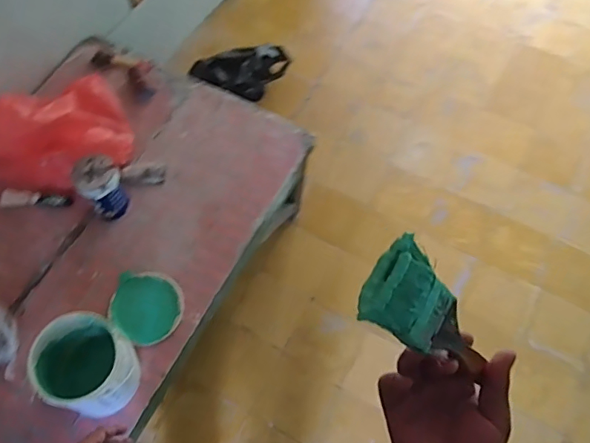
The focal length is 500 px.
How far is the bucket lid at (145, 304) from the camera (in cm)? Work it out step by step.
Opposite edges: (107, 309), (183, 309)
True span across the view ≈ 18.4 cm
Apparent span = 183 - 107 = 76 px
Distance from the camera = focal length * true span / apparent span = 500 * 18.4 / 76 = 121.1 cm
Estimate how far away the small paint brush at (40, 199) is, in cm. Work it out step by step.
Opposite edges: (0, 199), (72, 199)
True span across the view ≈ 19.7 cm
Apparent span = 72 - 0 = 72 px
Distance from the camera = focal length * true span / apparent span = 500 * 19.7 / 72 = 136.8 cm
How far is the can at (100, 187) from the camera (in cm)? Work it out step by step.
Opposite edges: (77, 161), (127, 211)
True span across the view ≈ 17.8 cm
Apparent span = sqrt((127 - 77)^2 + (211 - 161)^2) = 71 px
Distance from the camera = focal length * true span / apparent span = 500 * 17.8 / 71 = 125.4 cm
